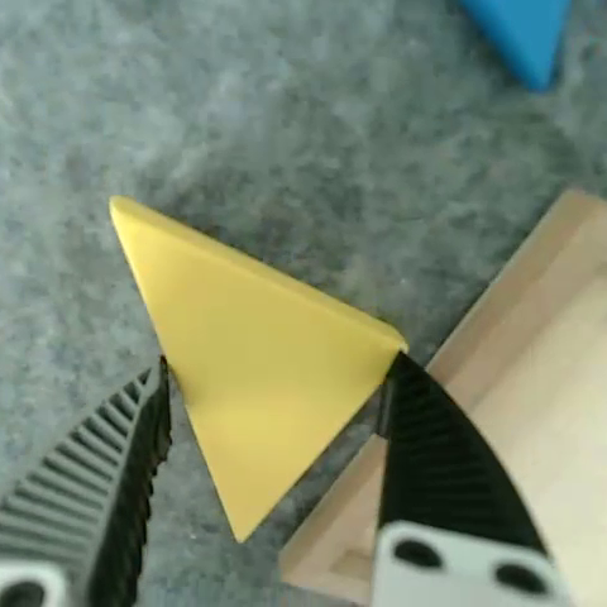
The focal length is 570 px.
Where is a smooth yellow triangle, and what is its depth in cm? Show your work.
Position in the image: (273, 361)
Endpoints: (173, 371), (345, 304)
Size in pixels = √((345 − 173)² + (371 − 304)²) = 185 px
True size ≈ 4.0 cm
Depth = focal length × true size ÷ size in pixels = 570 × 4.0 ÷ 185 = 12.3 cm
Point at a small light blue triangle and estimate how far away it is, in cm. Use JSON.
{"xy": [524, 28], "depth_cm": 9.3}
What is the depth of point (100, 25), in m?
0.097
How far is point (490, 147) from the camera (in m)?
0.110
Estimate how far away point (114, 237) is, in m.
0.116
